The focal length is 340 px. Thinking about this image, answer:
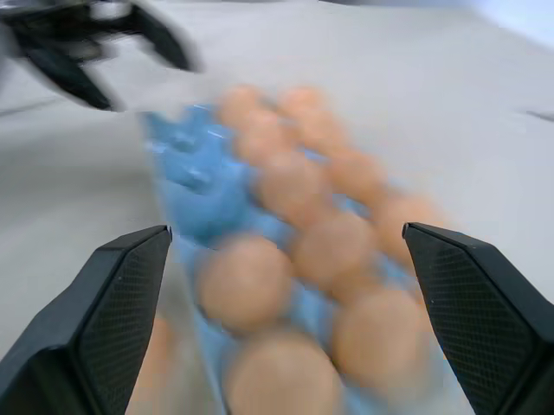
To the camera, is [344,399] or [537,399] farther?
[344,399]

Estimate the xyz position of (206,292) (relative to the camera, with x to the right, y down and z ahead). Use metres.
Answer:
(-0.029, 0.038, 0.150)

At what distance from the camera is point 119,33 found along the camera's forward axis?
0.25 m

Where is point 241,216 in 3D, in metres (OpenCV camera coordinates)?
(-0.018, 0.005, 0.196)

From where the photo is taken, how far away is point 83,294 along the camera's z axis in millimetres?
61

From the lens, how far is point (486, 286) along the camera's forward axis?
65mm

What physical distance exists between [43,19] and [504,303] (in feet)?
0.87

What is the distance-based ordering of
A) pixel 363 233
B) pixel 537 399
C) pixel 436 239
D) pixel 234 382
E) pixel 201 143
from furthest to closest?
pixel 201 143 → pixel 363 233 → pixel 234 382 → pixel 436 239 → pixel 537 399

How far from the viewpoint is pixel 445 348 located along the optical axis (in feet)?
0.27

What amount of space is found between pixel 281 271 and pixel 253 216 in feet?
0.17

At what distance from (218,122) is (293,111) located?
56 mm

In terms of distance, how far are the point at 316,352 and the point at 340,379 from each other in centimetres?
1.5

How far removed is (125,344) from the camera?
69mm

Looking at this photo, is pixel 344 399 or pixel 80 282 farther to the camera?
pixel 344 399

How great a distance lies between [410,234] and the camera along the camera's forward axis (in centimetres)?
9.8

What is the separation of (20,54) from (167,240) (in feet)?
0.57

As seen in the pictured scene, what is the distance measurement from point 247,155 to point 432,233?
0.494 feet

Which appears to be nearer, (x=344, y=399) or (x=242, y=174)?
(x=344, y=399)

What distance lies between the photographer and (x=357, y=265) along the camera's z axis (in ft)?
0.52

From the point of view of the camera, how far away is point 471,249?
72 mm

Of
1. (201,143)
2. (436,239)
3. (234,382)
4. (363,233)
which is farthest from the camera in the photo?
(201,143)

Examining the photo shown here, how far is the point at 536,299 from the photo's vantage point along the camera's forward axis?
6.1 centimetres

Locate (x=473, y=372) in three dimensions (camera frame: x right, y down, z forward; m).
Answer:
(0.041, 0.034, 0.069)
